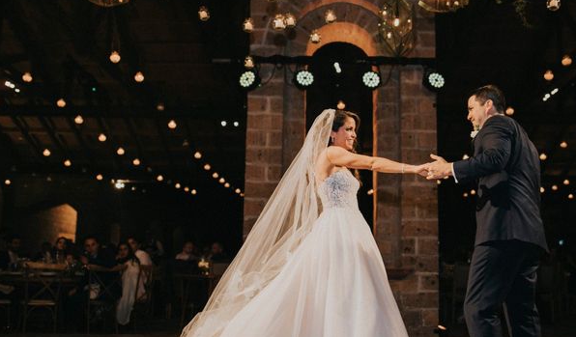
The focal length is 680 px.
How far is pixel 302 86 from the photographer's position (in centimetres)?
679

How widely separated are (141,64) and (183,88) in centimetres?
121

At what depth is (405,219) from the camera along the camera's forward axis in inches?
265

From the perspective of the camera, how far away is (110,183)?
20.3m

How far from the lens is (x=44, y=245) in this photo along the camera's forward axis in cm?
1188

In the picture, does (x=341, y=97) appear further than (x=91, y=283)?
Yes

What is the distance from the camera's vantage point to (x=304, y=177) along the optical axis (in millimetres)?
4318

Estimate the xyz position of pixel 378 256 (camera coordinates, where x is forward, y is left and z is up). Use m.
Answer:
(3.73, -0.50, -0.48)

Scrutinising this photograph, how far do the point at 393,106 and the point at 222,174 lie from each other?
12.3 m

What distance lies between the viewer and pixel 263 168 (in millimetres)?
6772

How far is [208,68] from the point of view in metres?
15.2

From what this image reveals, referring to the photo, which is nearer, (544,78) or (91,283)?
(91,283)

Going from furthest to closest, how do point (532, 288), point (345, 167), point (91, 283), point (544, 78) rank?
1. point (544, 78)
2. point (91, 283)
3. point (345, 167)
4. point (532, 288)

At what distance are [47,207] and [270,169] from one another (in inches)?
551

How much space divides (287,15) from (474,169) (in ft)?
11.6

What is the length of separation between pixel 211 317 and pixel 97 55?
33.7ft

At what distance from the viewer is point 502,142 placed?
3.39 metres

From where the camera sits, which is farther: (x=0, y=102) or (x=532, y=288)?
(x=0, y=102)

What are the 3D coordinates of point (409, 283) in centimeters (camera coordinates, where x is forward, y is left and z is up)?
(667, -119, -113)

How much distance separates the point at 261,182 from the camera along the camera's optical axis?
6.74 metres

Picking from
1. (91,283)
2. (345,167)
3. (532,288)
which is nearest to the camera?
(532,288)

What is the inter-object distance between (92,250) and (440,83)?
5.71 metres

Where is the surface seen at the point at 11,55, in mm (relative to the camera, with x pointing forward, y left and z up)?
(15166, 6039, 2479)
